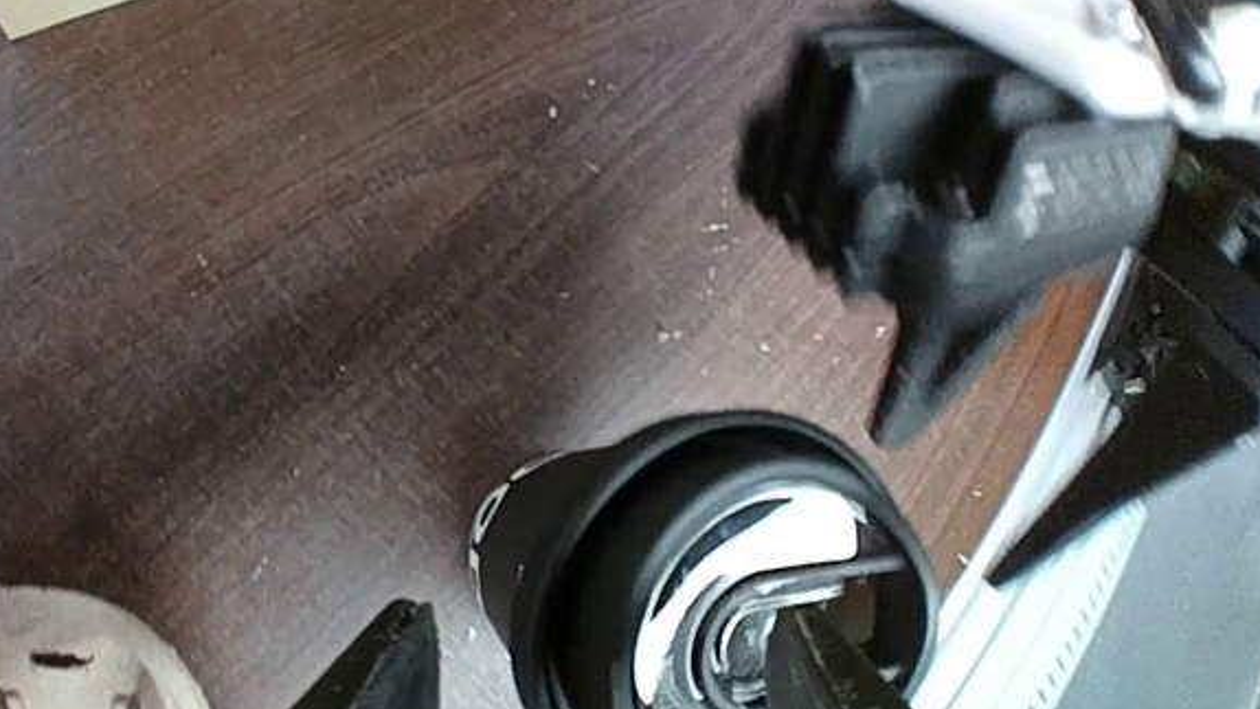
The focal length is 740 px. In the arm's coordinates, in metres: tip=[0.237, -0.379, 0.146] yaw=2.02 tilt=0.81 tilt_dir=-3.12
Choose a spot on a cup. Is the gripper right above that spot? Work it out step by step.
Cup: at (637, 565)
Spot straight below the gripper: (536, 606)
Gap right in the picture: about 0.013 m
Gap up in the picture: about 0.009 m
Picture right, in the arm's axes = (cos(yaw), sin(yaw)) = (cos(2.02), sin(2.02)) = (-0.434, 0.901)
Picture up, in the arm's axes = (-sin(yaw), cos(yaw)) = (-0.901, -0.434)
Move = gap right * picture right + gap up * picture up = 0.013 * (-0.434, 0.901) + 0.009 * (-0.901, -0.434) = (-0.014, 0.008) m
Goal = tip + move = (0.237, -0.379) + (-0.014, 0.008) = (0.223, -0.371) m
Length of the move = sqrt((-0.014)^2 + 0.008^2) = 0.016 m
Lined up (within 0.02 m)? 0.016 < 0.02, so yes
